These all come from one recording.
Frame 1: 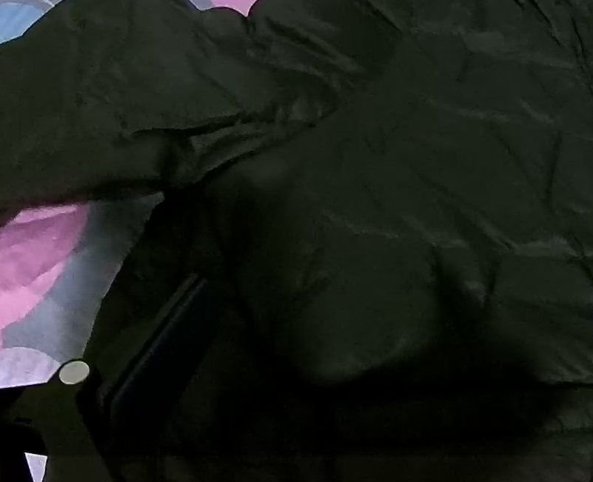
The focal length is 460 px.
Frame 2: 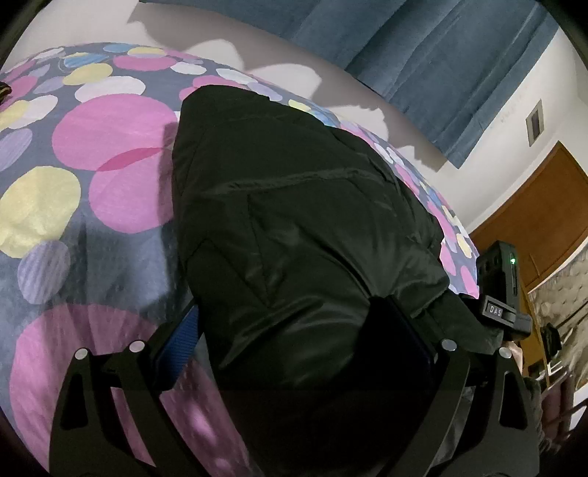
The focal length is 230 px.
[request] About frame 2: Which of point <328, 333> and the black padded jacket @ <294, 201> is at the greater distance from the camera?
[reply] the black padded jacket @ <294, 201>
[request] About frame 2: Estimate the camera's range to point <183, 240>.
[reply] 12.1 centimeters
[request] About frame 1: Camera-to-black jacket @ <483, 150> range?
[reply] 21.7 centimeters
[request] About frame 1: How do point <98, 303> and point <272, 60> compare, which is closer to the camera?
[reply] point <98, 303>
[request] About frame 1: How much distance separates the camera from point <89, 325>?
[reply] 17.9 centimeters
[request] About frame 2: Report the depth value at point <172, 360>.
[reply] 7.0 centimeters
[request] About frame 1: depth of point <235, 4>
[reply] 30.4 centimeters
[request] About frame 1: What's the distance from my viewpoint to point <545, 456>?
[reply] 12.4 centimeters
